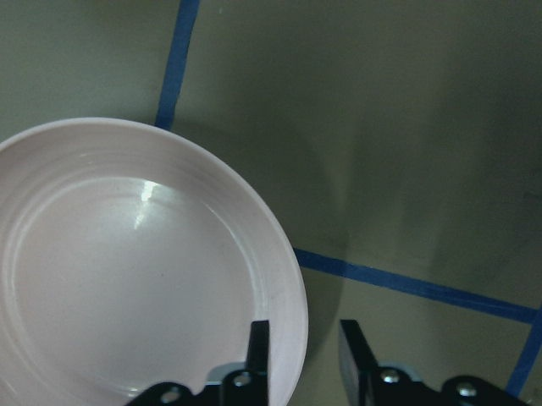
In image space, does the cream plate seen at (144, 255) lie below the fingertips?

no

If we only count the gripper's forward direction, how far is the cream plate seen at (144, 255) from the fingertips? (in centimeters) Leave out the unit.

6.7

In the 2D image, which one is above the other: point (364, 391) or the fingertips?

the fingertips

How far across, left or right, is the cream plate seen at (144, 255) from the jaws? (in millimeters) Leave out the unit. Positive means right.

-87

